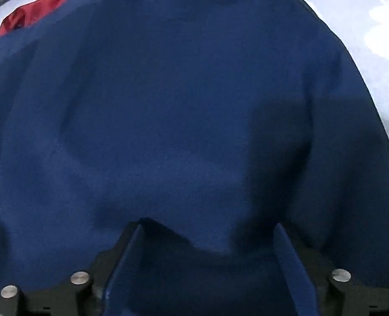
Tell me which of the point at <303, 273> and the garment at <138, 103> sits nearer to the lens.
The point at <303, 273>
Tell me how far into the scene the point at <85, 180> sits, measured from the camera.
4.9 inches
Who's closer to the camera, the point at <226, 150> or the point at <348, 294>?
The point at <348, 294>
